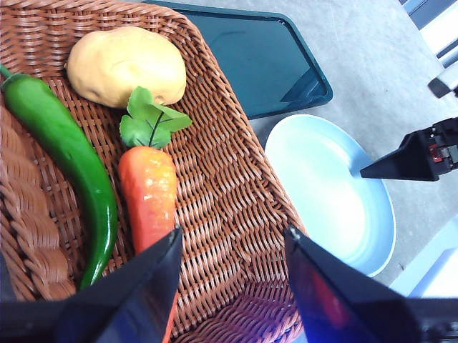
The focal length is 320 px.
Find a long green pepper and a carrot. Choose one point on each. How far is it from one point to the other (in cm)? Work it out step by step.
Long green pepper: at (69, 156), depth ≈ 22.0 cm
Carrot: at (149, 196), depth ≈ 23.2 cm
Difference across the image ≈ 5.8 cm
Depth difference = 23.2 - 22.0 = 1.2 cm
Distance = sqrt(difference across the image^2 + depth difference^2) = sqrt(5.8^2 + 1.2^2) = 5.9 cm
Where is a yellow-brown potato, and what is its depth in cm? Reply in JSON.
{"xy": [127, 66], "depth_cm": 24.2}
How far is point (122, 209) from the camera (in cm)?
25.0
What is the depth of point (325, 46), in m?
0.570
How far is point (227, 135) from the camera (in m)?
0.296
